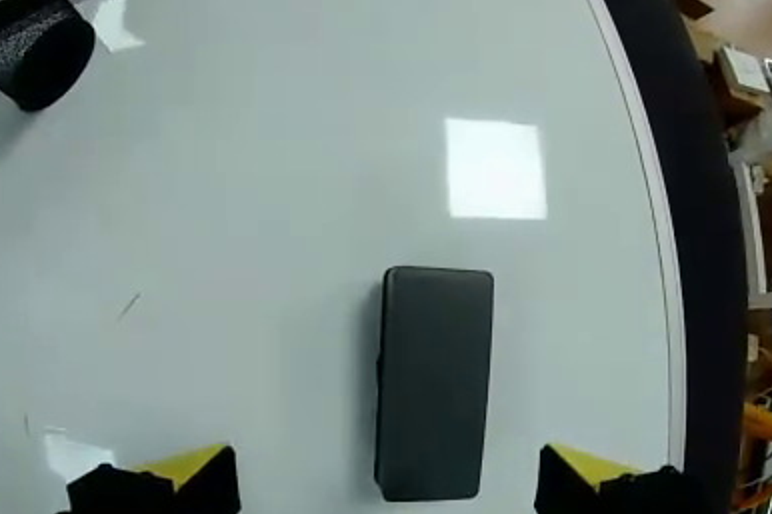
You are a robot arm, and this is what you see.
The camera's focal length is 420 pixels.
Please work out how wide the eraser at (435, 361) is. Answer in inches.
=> Something like 1.9 in.
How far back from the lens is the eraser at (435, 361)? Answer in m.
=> Approximately 0.177 m.
